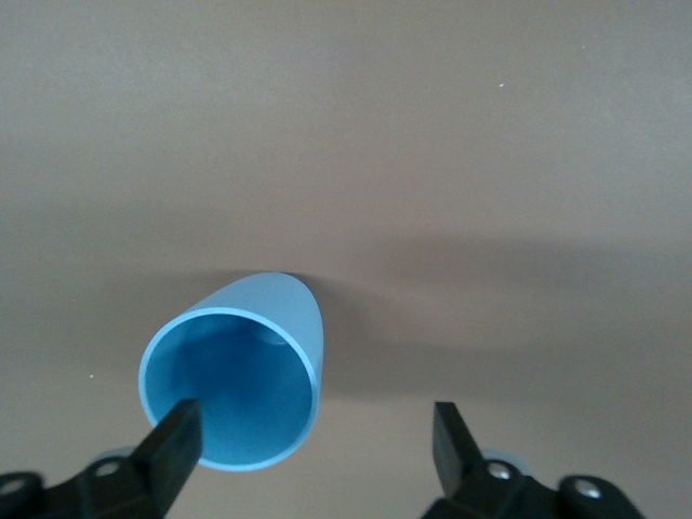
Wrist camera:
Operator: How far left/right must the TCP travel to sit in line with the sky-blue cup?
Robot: Left: 5.5 centimetres.
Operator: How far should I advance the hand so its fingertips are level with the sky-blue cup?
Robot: 10.4 centimetres.
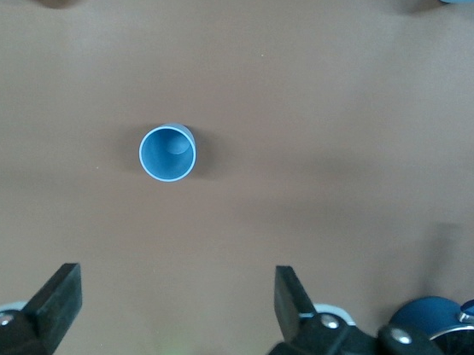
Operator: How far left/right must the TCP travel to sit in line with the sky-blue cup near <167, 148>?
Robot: Left: 4.5 centimetres.
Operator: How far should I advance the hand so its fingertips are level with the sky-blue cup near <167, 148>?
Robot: 40.3 centimetres.
